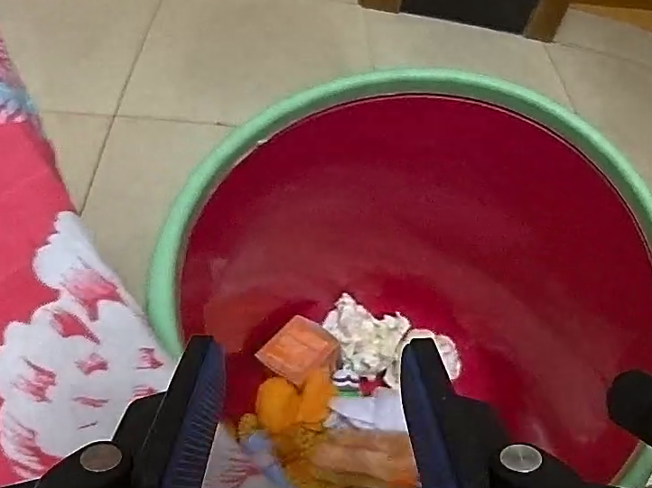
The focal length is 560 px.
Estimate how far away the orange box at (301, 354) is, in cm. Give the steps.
Actual size ~ 4.3 cm
Edges: (278, 331), (318, 371)
Size in the image = sqrt((318 - 278)**2 + (371 - 331)**2) = 57 px
Depth = focal length * actual size / size in the image = 560 * 4.3 / 57 = 42.2 cm
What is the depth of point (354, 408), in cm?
38.0
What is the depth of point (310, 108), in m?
0.280
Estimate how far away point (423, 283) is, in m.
0.420
